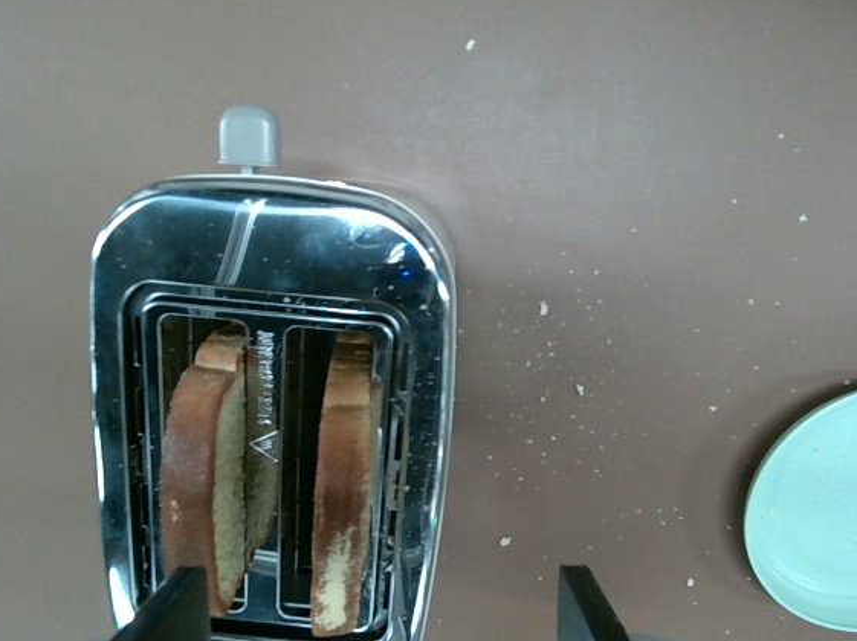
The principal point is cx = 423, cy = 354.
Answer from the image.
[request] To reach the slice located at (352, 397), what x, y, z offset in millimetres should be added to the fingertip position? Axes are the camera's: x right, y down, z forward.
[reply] [-17, -46, 65]
